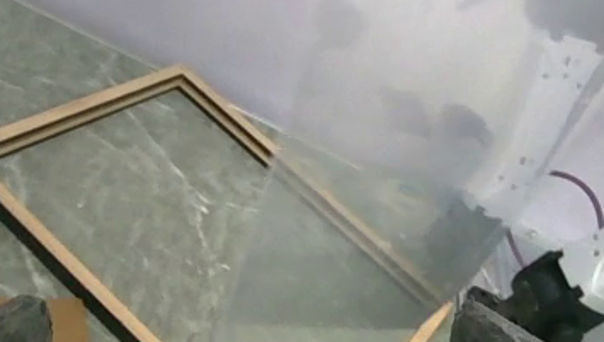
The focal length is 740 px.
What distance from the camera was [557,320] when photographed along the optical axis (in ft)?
2.378

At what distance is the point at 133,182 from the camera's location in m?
0.760

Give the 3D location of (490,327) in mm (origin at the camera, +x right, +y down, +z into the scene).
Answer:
(31, 26, 122)

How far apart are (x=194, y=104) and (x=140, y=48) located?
0.408 feet

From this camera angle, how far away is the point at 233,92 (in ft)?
3.235

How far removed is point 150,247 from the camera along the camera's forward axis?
2.321ft

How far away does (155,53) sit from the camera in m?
0.968

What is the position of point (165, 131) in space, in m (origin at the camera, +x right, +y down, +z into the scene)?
(-0.156, -0.044, 0.844)

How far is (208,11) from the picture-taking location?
92.4 cm

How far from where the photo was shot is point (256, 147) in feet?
2.940

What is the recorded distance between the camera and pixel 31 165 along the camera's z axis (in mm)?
708

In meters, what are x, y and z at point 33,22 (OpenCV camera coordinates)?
(-0.318, -0.174, 0.868)

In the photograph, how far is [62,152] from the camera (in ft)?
2.431
